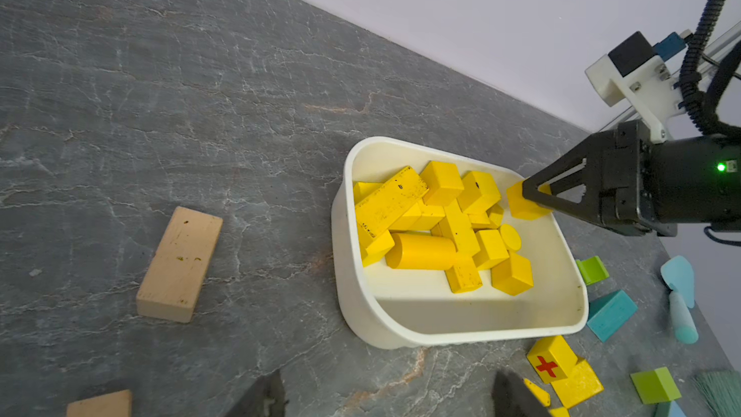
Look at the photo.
<question>Which way does the green block at x=657, y=388 travel if it's shoved outward, away from the photo's middle, right or left?</question>
<answer>Right.</answer>
<question>With y measured downward from the top of the image, whose center has the higher y number, the light blue block at x=613, y=308 or the green block at x=657, y=388?</question>
<answer>The green block.</answer>
